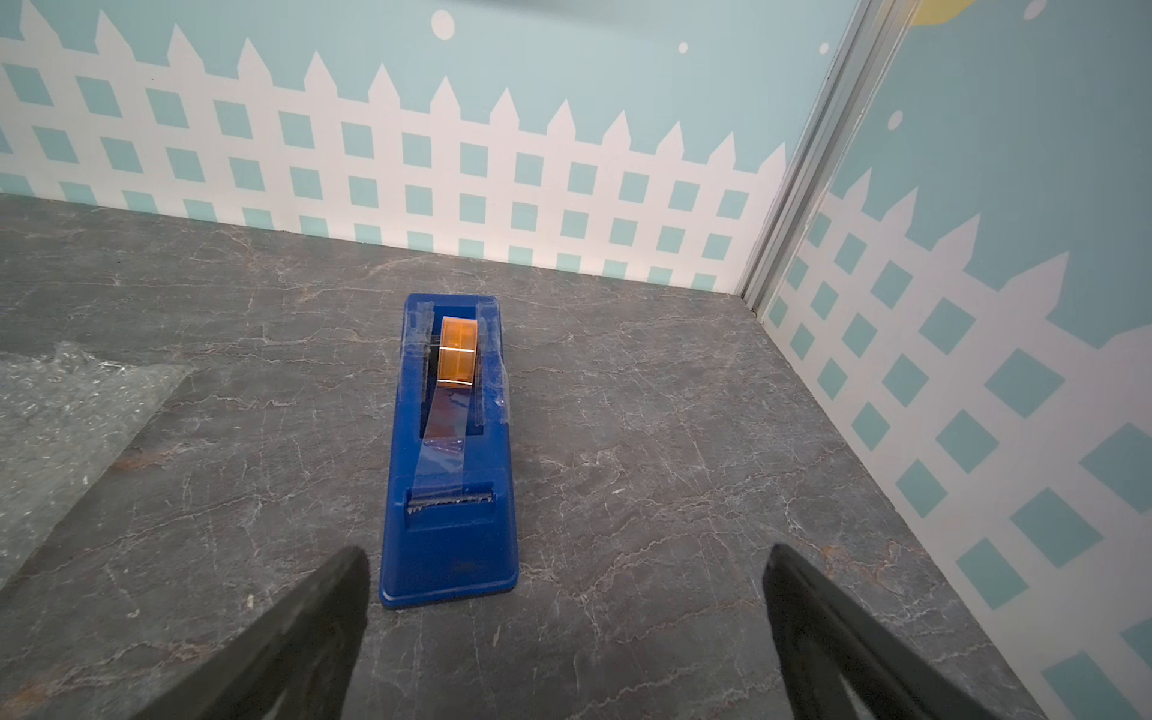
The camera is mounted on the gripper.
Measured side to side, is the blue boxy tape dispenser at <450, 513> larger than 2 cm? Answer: yes
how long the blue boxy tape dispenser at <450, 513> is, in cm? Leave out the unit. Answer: 15.8
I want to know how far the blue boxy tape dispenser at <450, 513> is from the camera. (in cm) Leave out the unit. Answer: 16.6
